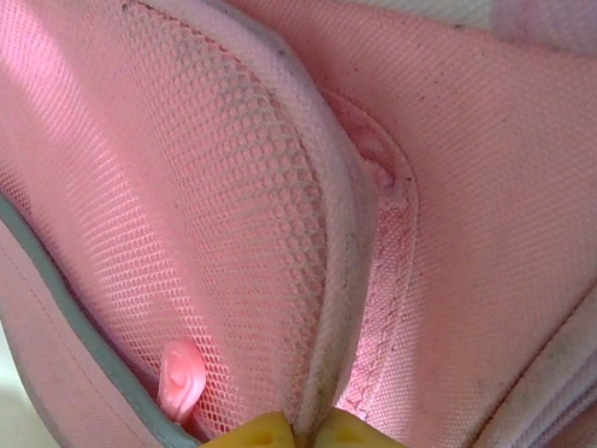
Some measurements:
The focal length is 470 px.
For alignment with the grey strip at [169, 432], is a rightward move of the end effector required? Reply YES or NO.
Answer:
NO
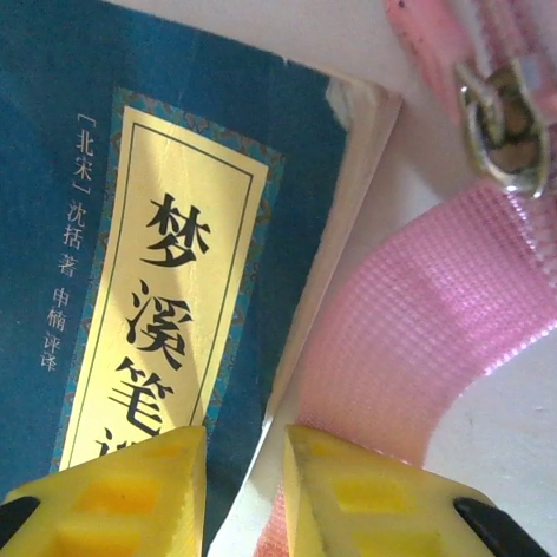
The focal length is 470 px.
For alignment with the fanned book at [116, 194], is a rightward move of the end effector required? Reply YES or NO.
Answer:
NO
